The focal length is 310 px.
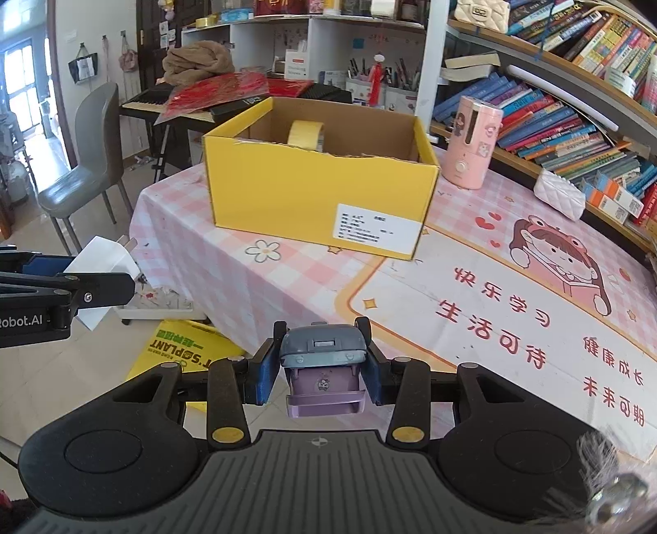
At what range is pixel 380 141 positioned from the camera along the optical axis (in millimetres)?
440

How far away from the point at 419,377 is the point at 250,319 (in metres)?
0.308

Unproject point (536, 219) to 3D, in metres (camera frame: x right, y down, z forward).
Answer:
(0.403, -0.099, 0.454)

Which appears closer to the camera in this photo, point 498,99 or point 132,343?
point 498,99

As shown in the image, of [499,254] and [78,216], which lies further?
[78,216]

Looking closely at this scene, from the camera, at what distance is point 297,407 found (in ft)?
0.366

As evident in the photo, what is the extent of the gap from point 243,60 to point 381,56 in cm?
67.5

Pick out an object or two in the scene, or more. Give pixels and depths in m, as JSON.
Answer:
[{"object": "cartoon mat", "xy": [513, 304], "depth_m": 0.295}, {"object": "pink canister", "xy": [472, 142], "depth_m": 0.436}, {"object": "white quilted pouch", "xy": [561, 199], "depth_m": 0.466}, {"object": "grey chair", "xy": [86, 164], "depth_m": 1.180}]

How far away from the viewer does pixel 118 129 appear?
106.2cm

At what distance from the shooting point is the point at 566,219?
479 mm

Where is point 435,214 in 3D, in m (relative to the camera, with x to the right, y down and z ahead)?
(0.169, -0.085, 0.417)

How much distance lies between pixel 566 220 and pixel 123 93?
9.108 ft

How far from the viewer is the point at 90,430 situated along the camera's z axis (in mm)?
47

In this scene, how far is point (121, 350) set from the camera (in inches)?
38.19

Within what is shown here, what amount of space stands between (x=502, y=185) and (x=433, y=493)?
655 mm

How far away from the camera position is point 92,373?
87.7 centimetres

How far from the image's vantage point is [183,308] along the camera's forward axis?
3.567 ft

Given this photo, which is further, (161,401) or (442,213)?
(442,213)
